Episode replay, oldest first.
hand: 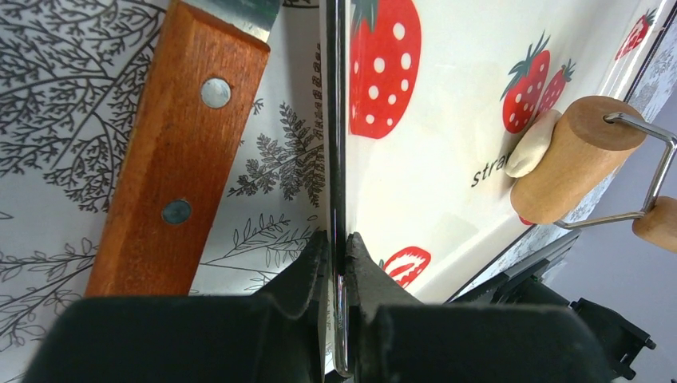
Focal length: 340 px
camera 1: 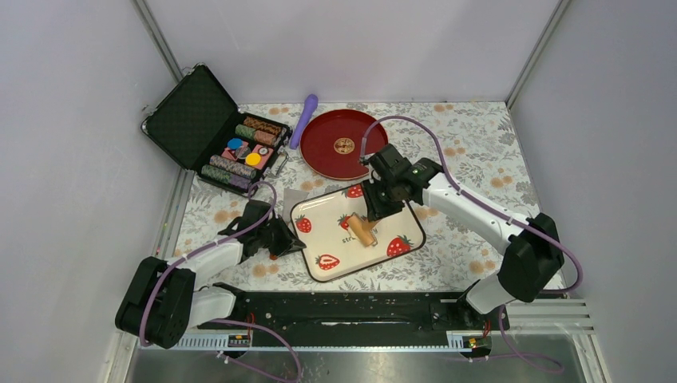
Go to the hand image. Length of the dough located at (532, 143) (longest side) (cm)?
Approximately 4.9 centimeters
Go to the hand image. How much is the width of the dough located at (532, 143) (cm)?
Approximately 1.6 centimeters
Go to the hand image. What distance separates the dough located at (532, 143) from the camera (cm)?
Approximately 21.2 centimeters
